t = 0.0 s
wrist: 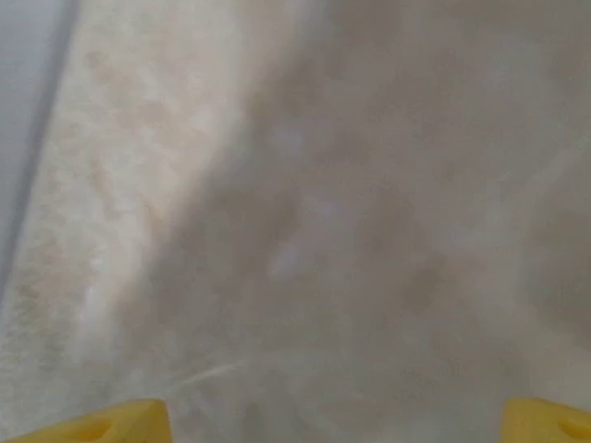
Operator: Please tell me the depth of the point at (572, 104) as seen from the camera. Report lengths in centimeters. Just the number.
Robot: 9.8
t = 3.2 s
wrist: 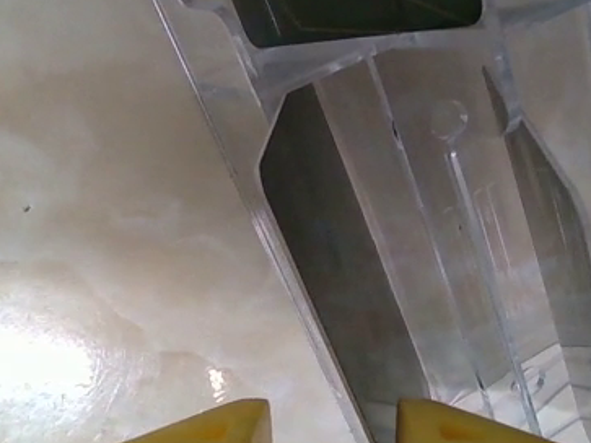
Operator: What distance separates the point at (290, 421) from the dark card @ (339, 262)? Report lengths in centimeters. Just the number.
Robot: 4.0
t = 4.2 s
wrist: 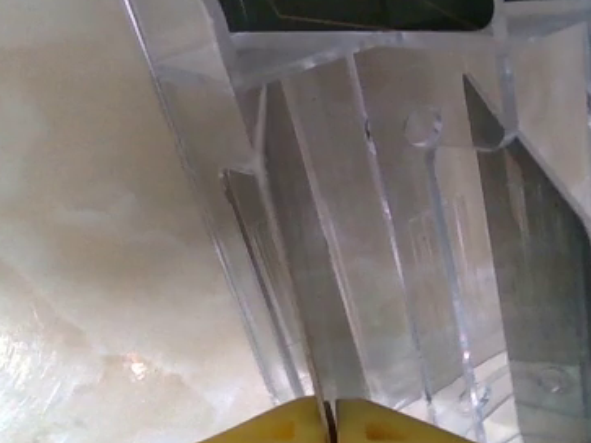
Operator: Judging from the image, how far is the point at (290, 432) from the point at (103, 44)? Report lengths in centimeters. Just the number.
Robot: 6.6
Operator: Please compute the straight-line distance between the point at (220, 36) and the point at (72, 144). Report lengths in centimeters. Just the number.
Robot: 3.0
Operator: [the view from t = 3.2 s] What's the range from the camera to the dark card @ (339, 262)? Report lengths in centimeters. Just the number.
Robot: 13.4
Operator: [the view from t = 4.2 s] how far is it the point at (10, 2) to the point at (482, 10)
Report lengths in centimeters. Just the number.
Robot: 7.0
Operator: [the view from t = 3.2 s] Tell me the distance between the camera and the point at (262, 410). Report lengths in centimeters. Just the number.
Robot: 8.8
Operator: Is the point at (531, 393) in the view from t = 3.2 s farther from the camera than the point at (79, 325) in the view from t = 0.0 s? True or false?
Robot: false
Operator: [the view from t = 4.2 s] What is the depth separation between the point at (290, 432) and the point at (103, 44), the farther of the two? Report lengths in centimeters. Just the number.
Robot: 2.1
